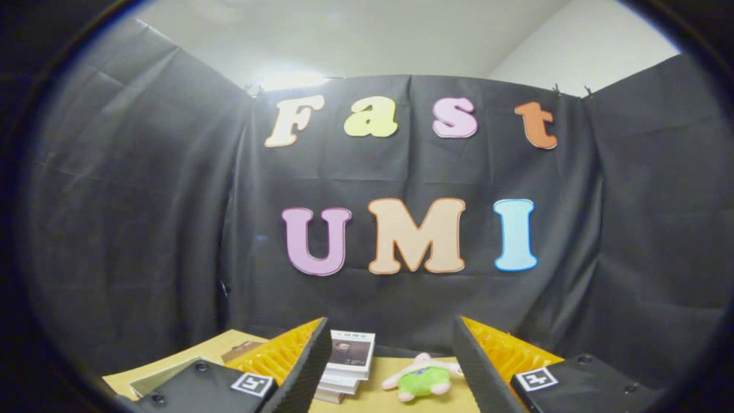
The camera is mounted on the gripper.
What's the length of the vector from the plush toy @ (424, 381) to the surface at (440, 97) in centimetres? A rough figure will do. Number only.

129

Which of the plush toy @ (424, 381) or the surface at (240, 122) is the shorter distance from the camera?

plush toy @ (424, 381)

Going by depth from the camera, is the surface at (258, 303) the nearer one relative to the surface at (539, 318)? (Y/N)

N.

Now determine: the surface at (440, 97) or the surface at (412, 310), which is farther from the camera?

surface at (440, 97)

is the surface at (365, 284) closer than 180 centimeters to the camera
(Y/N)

Y.

